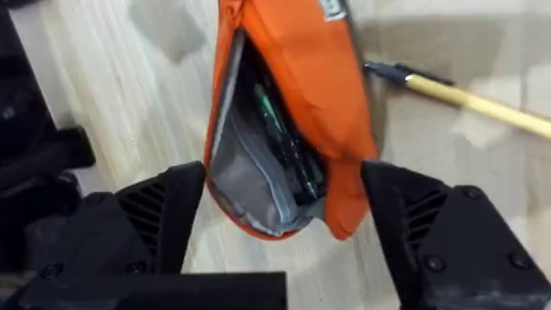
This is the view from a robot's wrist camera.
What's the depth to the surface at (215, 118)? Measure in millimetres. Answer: 207 mm.
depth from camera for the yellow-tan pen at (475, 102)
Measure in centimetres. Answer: 23.9 cm.
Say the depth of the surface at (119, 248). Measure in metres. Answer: 0.140 m.
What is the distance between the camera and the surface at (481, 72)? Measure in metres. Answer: 0.237 m.
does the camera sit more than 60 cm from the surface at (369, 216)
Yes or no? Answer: No.
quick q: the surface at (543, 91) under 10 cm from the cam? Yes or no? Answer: No.
